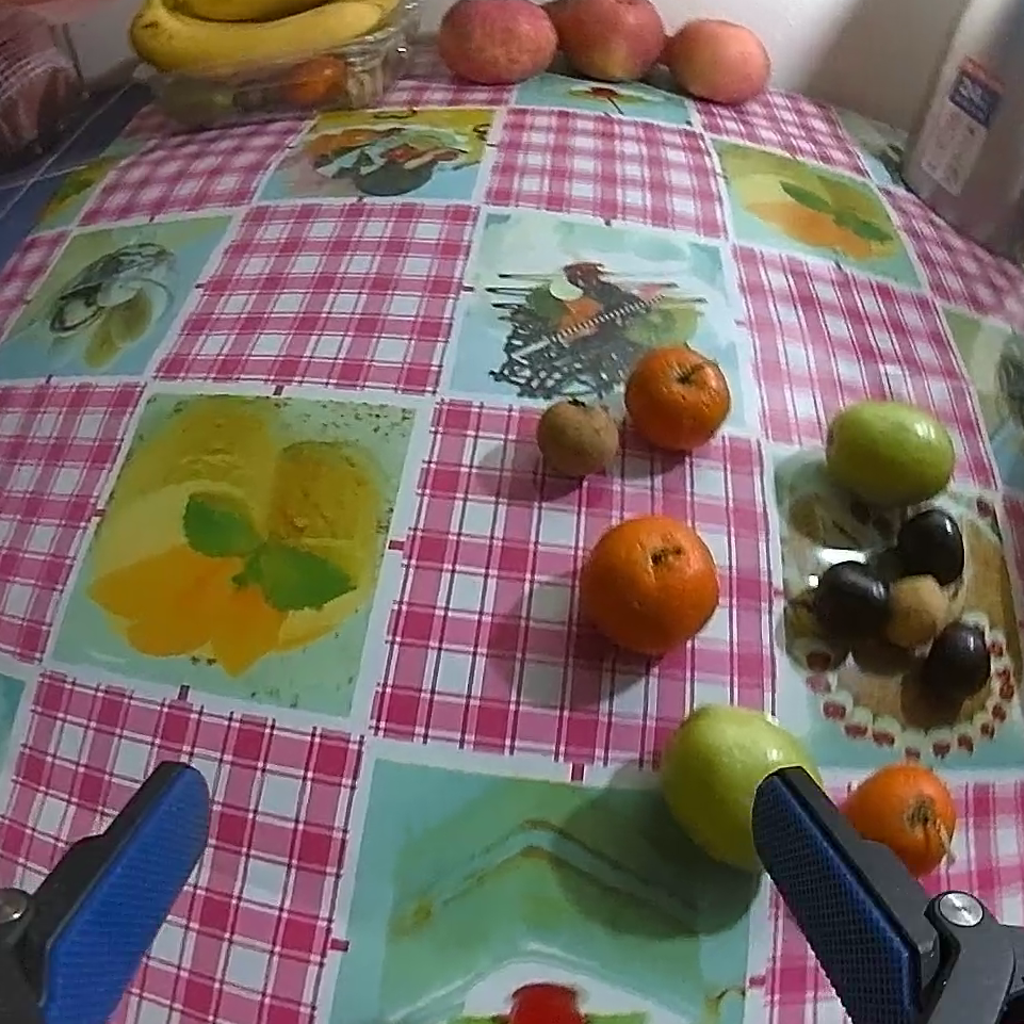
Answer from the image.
Should a centred tool travel towards or away from the right side of the frame to grab the green fruit near (716, 759)? towards
Which side of the green fruit near (716, 759) do I nudge, left or right, so it ends up farther from the middle of the image? left
